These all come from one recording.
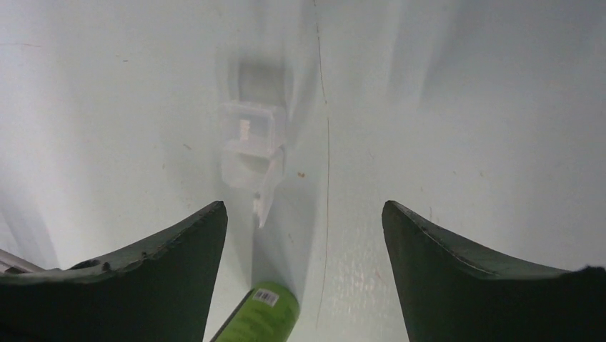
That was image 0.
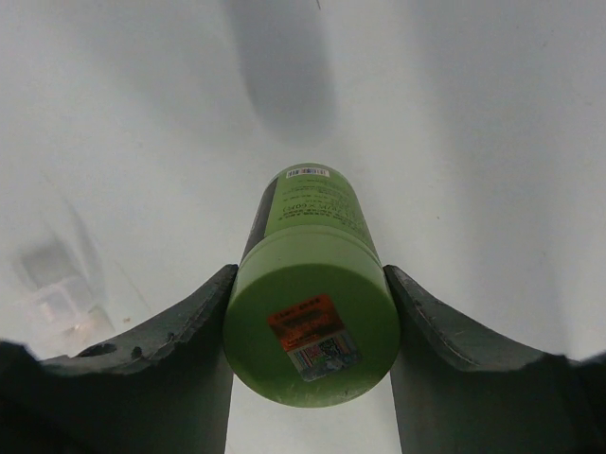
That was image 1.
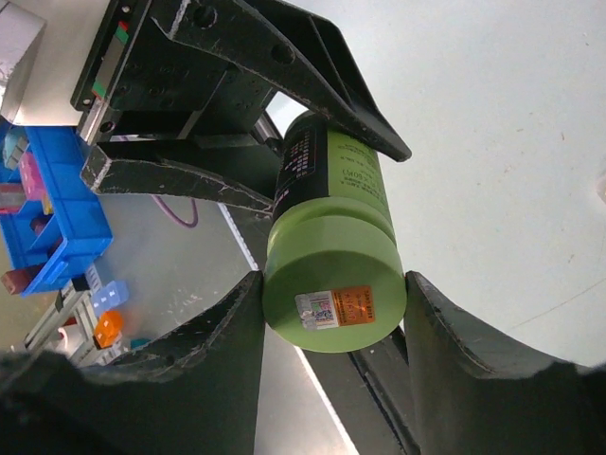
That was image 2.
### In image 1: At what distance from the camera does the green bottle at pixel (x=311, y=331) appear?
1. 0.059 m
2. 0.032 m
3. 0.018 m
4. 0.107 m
4

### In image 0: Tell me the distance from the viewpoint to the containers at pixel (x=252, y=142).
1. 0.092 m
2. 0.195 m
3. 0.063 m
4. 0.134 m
2

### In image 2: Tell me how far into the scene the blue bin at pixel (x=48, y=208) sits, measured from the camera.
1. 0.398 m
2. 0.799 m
2

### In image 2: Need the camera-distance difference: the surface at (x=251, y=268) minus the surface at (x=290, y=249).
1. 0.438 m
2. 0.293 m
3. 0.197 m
1

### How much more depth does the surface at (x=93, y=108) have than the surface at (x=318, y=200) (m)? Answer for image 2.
0.022 m

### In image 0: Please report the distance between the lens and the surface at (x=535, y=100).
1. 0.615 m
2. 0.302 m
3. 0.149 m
3

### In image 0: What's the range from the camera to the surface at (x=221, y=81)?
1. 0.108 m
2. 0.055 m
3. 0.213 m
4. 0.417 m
3

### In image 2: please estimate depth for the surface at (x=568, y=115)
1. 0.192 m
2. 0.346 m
2

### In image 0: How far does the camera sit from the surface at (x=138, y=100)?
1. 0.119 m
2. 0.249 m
2

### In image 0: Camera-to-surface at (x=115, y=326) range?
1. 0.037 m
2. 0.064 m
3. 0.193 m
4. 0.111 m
2

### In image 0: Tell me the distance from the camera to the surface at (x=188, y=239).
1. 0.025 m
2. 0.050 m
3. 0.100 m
3

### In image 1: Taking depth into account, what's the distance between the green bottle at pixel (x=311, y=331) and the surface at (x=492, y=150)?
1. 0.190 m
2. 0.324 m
1

